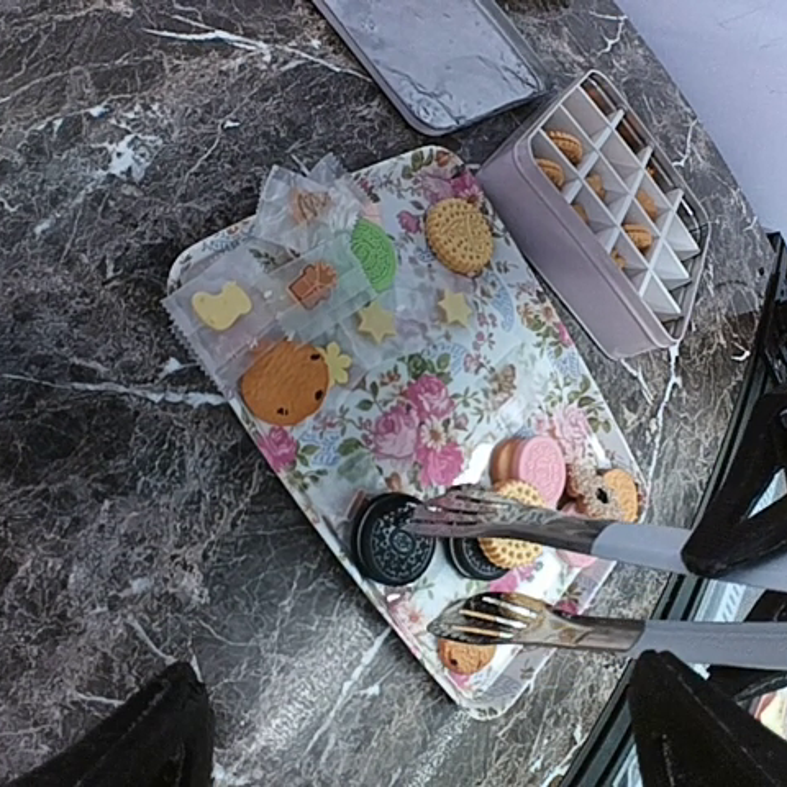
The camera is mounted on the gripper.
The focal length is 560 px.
> Is the floral tray @ [422, 407] on the right-hand or left-hand side of the compartment box @ [554, 245] in this picture?
left
> relative to the floral tray @ [422, 407], is the compartment box @ [554, 245] down or up in the photo
up
